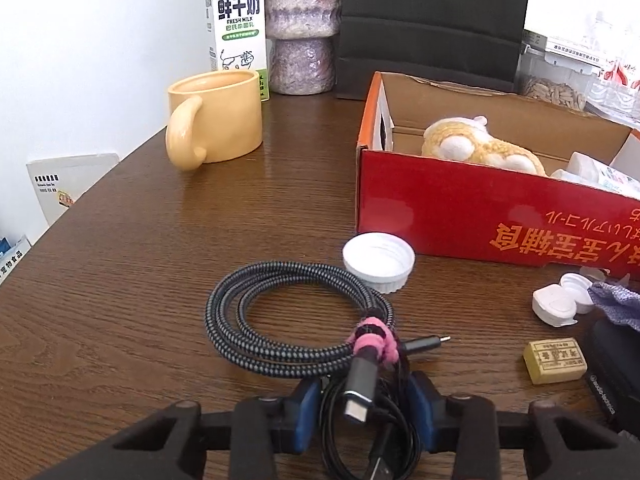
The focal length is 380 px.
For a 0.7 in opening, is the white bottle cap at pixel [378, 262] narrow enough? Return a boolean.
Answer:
False
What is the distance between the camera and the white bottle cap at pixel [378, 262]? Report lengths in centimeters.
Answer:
21.4 cm or so.
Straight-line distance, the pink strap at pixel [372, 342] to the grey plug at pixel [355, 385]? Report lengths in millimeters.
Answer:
About 28 mm, straight-line.
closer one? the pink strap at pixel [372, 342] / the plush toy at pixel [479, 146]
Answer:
The pink strap.
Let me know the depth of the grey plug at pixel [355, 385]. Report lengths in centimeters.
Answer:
Estimated at 12.0 cm.
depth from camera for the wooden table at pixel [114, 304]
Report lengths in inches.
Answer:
Its depth is about 7.8 in.
